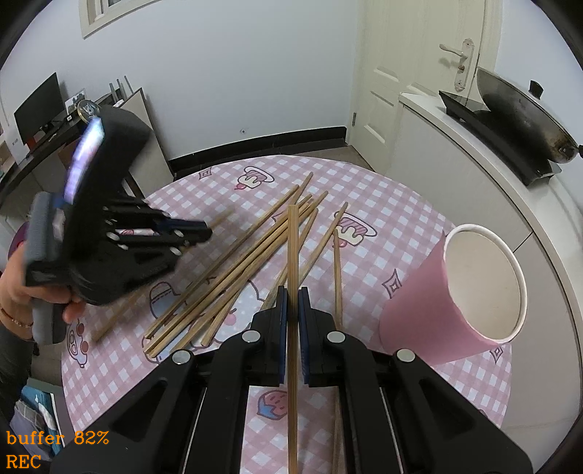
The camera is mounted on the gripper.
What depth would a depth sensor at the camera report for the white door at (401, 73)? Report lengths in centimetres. 83.0 centimetres
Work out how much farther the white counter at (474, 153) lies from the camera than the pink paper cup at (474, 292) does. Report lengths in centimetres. 13.3 centimetres
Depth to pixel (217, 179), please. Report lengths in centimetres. 31.0 centimetres
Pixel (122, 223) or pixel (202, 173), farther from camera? Pixel (202, 173)
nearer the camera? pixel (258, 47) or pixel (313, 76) Pixel (258, 47)
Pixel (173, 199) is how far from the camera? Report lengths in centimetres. 28.8 centimetres
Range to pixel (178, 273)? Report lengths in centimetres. 21.9 centimetres
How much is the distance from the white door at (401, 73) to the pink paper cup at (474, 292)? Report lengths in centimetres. 120.8 centimetres
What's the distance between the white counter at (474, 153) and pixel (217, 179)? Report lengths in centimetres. 42.6 centimetres
